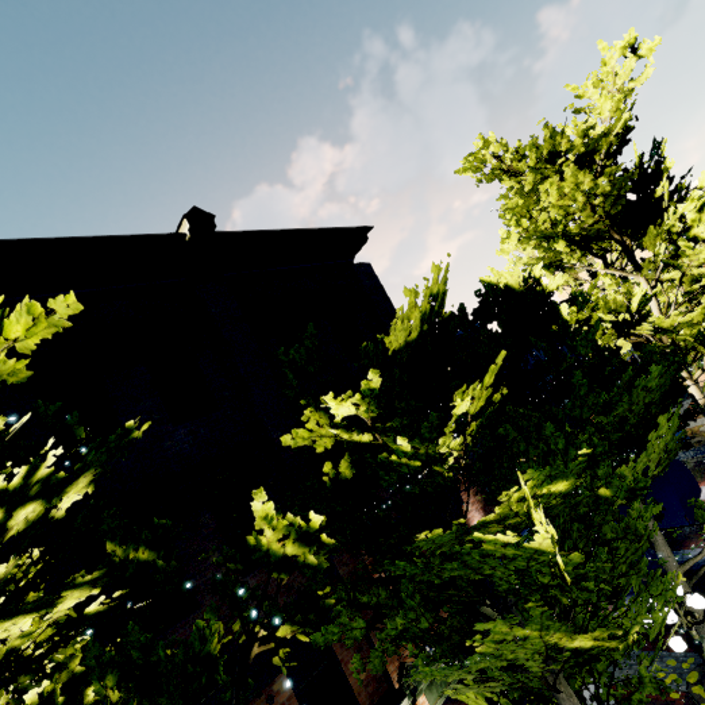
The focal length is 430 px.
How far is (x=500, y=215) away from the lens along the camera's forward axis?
17.3m

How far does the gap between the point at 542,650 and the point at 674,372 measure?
6962 millimetres

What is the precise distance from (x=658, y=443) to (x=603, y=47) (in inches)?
612

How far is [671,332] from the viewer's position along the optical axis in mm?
15805

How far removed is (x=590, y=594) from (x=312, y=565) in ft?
11.8

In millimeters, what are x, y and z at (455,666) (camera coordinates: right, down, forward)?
(1289, 3961, 5301)

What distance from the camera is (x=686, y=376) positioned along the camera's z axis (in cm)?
1694

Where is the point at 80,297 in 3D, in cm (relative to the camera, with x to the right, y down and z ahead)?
(-497, -98, 770)

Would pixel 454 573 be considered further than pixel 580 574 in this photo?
Yes

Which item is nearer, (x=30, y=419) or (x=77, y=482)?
(x=77, y=482)

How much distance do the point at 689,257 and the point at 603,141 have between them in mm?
5723

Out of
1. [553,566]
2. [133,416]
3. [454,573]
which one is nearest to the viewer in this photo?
[553,566]

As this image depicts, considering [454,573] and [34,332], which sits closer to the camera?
[34,332]

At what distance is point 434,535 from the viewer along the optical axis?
16.2ft

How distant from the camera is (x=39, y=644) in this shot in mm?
3162

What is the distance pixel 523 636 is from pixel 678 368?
719cm

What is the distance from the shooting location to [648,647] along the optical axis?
11508 mm

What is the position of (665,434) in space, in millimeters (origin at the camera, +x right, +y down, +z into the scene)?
(6257, 1675, 8931)

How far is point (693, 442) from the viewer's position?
77.1ft

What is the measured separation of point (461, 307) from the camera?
10115 millimetres

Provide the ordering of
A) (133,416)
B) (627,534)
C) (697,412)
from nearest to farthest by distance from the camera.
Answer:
(627,534), (133,416), (697,412)

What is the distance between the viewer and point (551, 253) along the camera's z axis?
18.0 m

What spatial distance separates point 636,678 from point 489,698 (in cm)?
582
